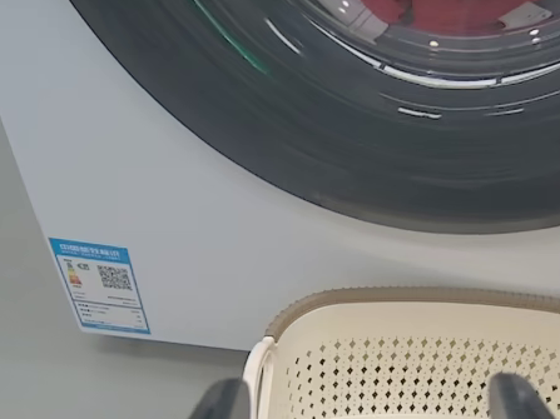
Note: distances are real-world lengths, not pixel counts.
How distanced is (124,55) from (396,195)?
0.462 ft

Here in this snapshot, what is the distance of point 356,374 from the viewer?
40.4 cm

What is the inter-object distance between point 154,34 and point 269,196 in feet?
0.365

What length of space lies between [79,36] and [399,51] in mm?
153

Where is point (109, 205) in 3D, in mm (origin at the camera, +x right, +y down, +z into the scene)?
(-100, -1, 387)

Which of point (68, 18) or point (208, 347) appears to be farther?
point (208, 347)

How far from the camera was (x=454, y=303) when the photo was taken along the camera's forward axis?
376mm

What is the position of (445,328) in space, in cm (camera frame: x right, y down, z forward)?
(10.7, 7.7, 38.7)

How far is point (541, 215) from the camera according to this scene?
1.000 ft

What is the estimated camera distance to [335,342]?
0.387 meters

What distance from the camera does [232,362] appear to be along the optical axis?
48.4 centimetres

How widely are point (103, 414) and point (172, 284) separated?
0.365 feet

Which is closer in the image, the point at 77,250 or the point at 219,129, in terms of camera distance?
the point at 219,129

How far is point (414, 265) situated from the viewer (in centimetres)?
37.3

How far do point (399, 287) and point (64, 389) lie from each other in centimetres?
25.7

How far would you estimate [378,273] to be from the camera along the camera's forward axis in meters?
0.383

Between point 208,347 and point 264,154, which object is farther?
point 208,347

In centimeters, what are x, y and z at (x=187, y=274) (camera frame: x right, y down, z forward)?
(-6.0, 4.4, 41.5)

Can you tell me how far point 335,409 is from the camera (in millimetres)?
419

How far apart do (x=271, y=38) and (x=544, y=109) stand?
0.442 feet

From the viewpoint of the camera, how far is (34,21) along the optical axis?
0.320m
